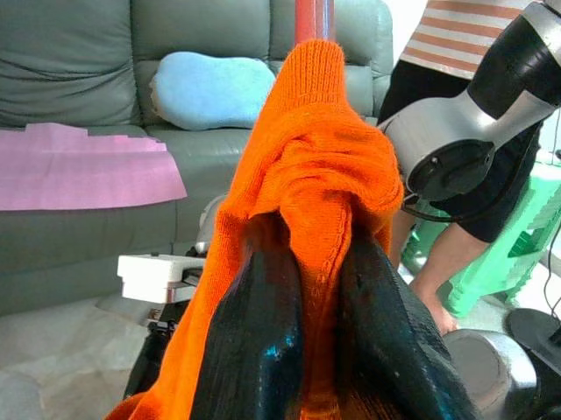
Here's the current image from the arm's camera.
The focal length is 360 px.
Along the camera's viewing axis, the surface at x=496, y=231 is 1012mm out.
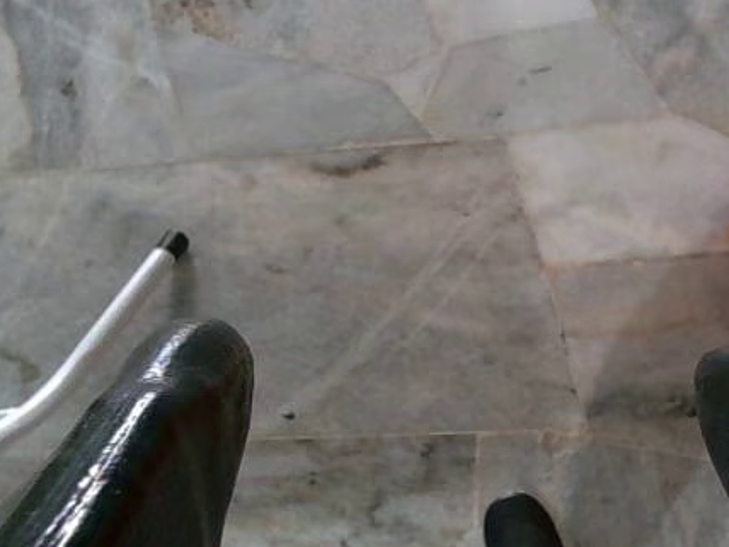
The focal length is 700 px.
Along the camera's viewing axis, the surface at x=351, y=546 is 657mm out.
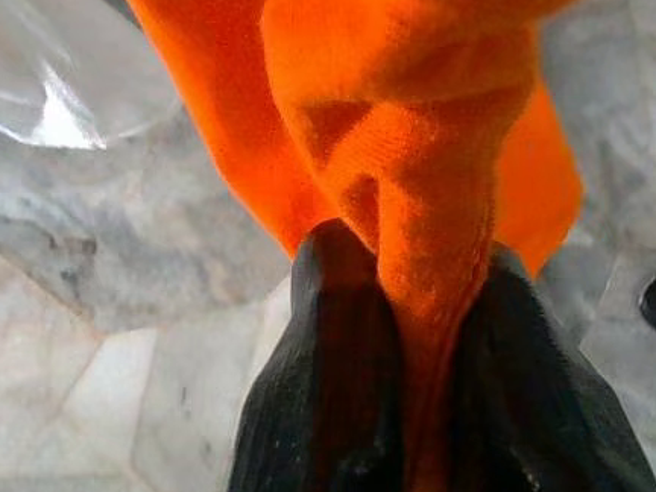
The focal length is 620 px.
Along the camera's viewing axis, the surface at x=198, y=375 is 768mm out.
